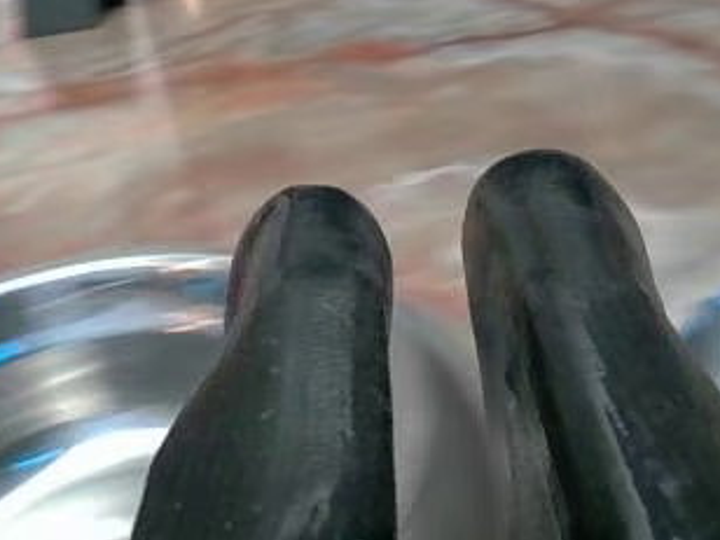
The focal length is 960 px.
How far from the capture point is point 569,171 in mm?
97

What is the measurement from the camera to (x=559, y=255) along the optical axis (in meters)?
0.082

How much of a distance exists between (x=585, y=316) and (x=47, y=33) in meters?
0.703

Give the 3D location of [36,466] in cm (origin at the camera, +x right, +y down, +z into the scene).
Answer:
(-7.4, 4.5, 22.1)

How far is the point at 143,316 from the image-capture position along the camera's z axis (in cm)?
22.3

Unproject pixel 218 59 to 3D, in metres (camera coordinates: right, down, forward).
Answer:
(-0.086, -0.128, 0.560)

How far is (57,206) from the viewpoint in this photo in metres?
0.401

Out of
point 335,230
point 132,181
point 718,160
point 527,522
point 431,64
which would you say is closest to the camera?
point 527,522

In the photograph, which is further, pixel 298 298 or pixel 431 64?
pixel 431 64

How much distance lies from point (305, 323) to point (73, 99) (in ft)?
1.638

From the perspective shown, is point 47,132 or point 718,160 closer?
point 718,160

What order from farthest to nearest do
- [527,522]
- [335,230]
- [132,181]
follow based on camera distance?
1. [132,181]
2. [335,230]
3. [527,522]

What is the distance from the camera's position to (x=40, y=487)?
0.714ft

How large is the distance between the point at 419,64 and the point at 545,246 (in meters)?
0.419

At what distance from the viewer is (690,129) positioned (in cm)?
37.1

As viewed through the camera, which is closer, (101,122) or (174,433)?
(174,433)

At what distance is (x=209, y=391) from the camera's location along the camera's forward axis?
72mm

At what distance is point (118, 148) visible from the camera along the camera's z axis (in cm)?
45.2

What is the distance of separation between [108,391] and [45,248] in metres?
0.160

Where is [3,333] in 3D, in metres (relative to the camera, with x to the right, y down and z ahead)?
(-0.086, 0.015, 0.229)

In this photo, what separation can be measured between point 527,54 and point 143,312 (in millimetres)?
313

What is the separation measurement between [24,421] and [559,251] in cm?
17.6

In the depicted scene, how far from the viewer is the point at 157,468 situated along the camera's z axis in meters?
0.069
